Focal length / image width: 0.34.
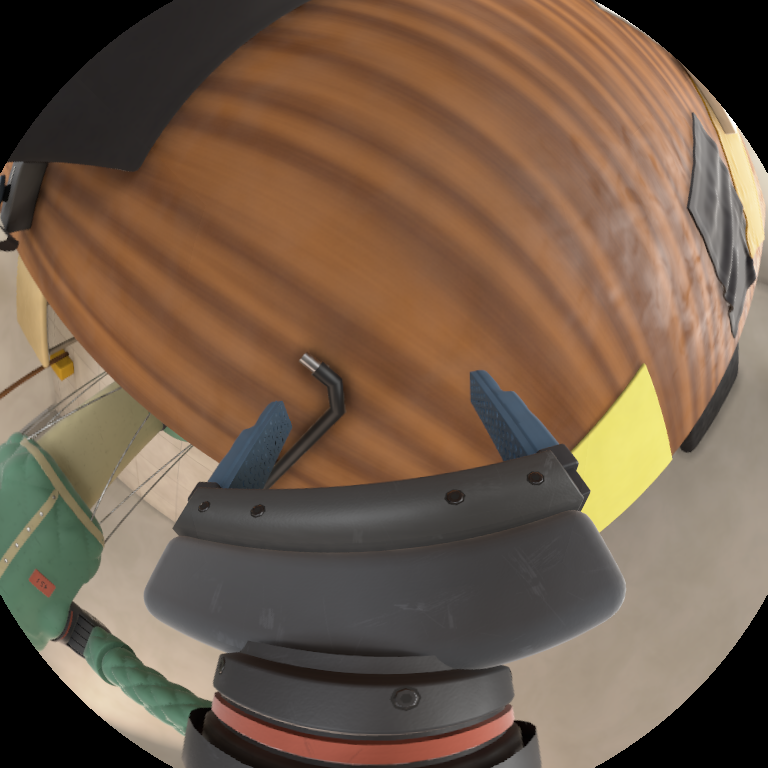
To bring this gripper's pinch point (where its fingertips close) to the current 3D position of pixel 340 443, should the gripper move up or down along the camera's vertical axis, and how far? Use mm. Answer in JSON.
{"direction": "down", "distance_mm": 37}

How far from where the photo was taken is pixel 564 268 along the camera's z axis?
14.2cm

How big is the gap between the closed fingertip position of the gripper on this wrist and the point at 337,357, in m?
0.043

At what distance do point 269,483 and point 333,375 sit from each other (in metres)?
0.125

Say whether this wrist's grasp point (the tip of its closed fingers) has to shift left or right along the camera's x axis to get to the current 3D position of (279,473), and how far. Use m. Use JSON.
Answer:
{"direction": "left", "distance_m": 0.084}

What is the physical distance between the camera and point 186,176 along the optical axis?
10.9 cm

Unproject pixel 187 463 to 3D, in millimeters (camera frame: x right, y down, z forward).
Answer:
(-1182, 478, 1230)

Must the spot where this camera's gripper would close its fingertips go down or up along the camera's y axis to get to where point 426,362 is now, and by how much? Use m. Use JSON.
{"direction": "up", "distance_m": 0.024}

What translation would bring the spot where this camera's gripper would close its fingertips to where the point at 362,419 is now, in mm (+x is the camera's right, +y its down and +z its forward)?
(-11, 16, 40)

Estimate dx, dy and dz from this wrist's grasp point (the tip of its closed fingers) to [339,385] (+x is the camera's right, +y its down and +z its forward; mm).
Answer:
(-24, -9, 17)

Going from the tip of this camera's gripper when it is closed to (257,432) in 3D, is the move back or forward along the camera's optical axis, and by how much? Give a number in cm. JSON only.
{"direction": "back", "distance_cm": 3.1}

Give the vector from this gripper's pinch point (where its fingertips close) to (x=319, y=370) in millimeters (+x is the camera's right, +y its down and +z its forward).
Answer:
(-36, -19, 11)

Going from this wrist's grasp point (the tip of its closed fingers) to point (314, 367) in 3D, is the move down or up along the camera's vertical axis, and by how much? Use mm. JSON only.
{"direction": "up", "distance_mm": 21}

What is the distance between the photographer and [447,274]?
0.486ft

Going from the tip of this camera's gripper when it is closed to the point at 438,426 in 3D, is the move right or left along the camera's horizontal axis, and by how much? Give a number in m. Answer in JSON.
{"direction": "right", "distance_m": 0.046}

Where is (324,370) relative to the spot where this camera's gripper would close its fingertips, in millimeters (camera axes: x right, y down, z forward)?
(-33, -19, 12)

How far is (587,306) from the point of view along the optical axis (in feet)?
0.499

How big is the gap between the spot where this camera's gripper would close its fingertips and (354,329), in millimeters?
48
